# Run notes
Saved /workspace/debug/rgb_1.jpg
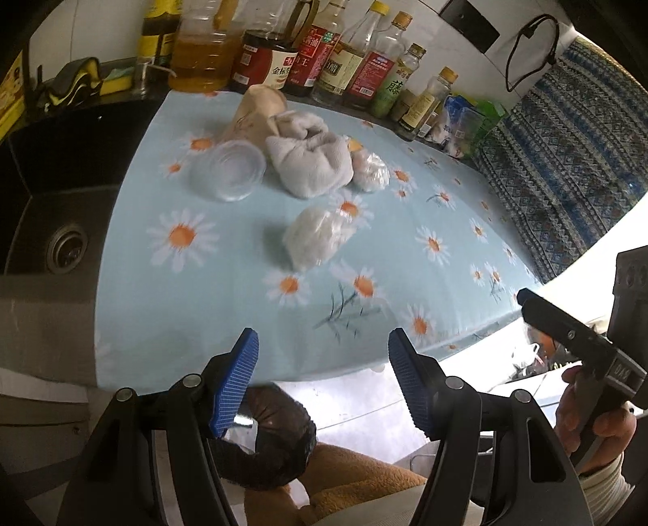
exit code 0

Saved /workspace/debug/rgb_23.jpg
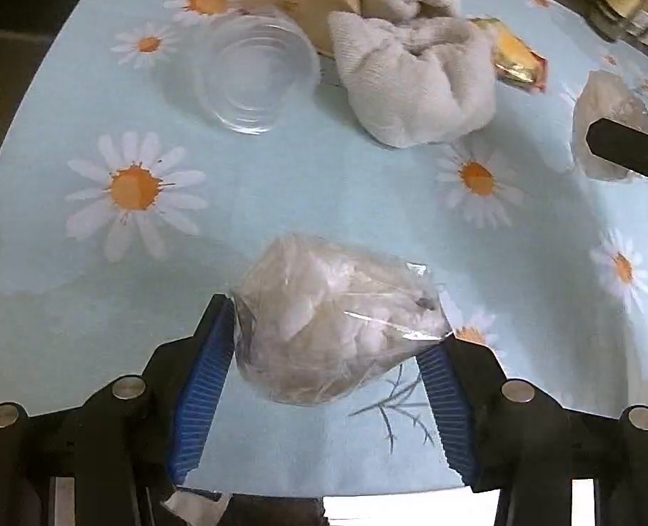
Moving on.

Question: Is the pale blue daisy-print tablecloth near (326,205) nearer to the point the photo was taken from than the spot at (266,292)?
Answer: no

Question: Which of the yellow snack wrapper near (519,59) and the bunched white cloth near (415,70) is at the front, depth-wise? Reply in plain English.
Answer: The bunched white cloth is the nearer one.

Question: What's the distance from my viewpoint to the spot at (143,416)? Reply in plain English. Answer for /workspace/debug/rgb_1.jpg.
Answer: The depth is 2.2 inches.

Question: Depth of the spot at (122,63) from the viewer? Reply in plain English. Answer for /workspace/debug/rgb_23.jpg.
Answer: Roughly 7.9 inches.

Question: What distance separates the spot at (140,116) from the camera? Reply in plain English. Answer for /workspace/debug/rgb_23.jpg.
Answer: Close to 7.7 inches.

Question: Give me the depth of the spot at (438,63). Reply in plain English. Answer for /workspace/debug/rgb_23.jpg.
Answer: Maybe 7.6 inches.

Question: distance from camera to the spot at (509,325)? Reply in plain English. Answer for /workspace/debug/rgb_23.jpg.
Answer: 8.6 inches or so.

